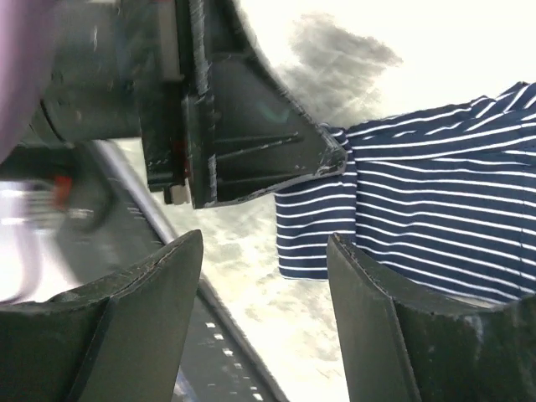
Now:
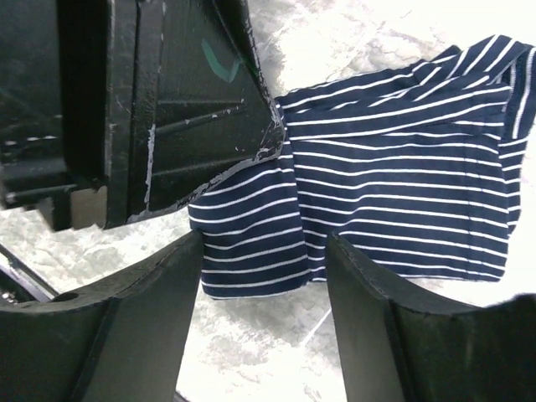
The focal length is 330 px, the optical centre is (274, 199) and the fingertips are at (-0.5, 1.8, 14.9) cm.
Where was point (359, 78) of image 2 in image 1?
[423, 112]
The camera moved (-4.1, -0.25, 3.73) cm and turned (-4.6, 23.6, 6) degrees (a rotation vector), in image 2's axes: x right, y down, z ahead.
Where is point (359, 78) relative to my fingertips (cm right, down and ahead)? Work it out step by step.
In image 1: (423, 112)
Lens distortion: small
Corrected for the turn = (423, 112) rotated by (4.6, -23.6, -6) degrees = (270, 84)
Parallax in x = 270 − 359 = -89 px
Pixels from centre = 270 − 274 = -4 px
Depth = (focal length × move right − pixels from centre × move ahead) / parallax = (330 × (-4.1) − (-4) × 3.73) / (-89) = (-1353 − (-14.92)) / (-89) = -1338.08 / (-89) = 15.0 cm
Right of the camera = (x − centre x) × depth / focal length = (359 − 274) × 15.0 / 330 = 3.9 cm
Down from the camera = (y − centre y) × depth / focal length = (78 − 199) × 15.0 / 330 = -5.5 cm
From the fingertips = (right, down, depth) − fingertips = (3.9, -5.5, 15.0) − (-0.5, 1.8, 14.9) = (4.4, -7.3, 0.1) cm
Would the fingertips close on that exact spot? no
